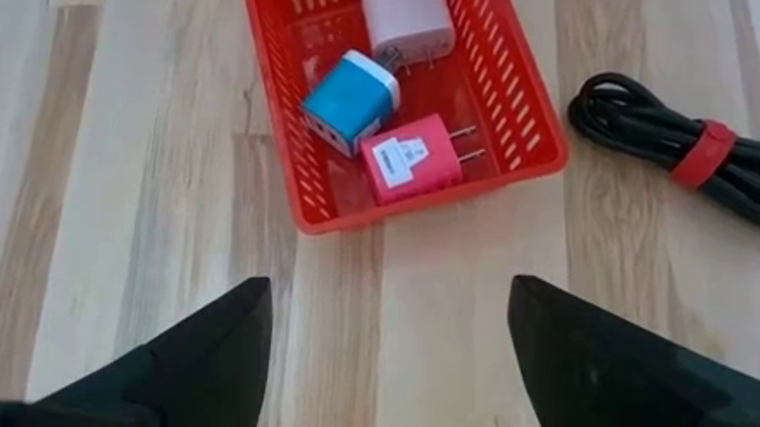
- For the gripper to back away from the pale pink cube seen at column 402, row 14, is the correct image-space direction up or down?
- Down
- Does going left move the gripper away from the pale pink cube seen at column 402, row 14? True or false?
- True
- Starting from the blue cube seen at column 350, row 102, which way in the image do you go to reach the pale pink cube seen at column 402, row 14: up or down?
- Up
